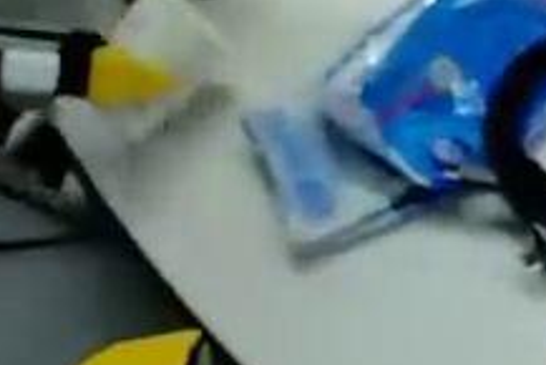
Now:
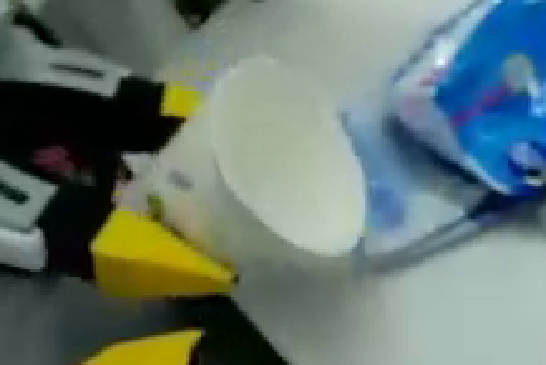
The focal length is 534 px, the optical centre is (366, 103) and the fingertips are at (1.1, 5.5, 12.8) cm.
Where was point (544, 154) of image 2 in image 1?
[464, 150]
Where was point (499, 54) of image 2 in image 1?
[426, 55]
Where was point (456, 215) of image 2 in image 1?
[380, 206]
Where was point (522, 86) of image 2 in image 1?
[445, 86]
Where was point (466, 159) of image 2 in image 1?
[391, 154]
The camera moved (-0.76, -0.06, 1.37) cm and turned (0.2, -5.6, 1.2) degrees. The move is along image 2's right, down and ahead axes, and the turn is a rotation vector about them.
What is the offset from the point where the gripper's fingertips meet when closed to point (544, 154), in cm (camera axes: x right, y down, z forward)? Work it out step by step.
Match in image 1: (464, 150)
Lens distortion: too large to triangulate
Estimated depth ≈ 21.0 cm
Right of the camera ≈ 7.3 cm
Down from the camera ≈ 2.1 cm
Offset = (right, down, depth) − fingertips = (7.3, 2.1, 21.0) − (1.1, 5.5, 12.8) = (6.2, -3.4, 8.2) cm
If I closed now, would that point be between the fingertips? no
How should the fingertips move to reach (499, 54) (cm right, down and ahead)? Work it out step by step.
Match in image 1: (426, 55)
Lens distortion: too large to triangulate
Estimated depth ≈ 23.1 cm
Right of the camera ≈ 5.9 cm
Down from the camera ≈ -2.2 cm
Offset = (right, down, depth) − fingertips = (5.9, -2.2, 23.1) − (1.1, 5.5, 12.8) = (4.8, -7.7, 10.3) cm
If I closed now, would that point be between the fingertips? no
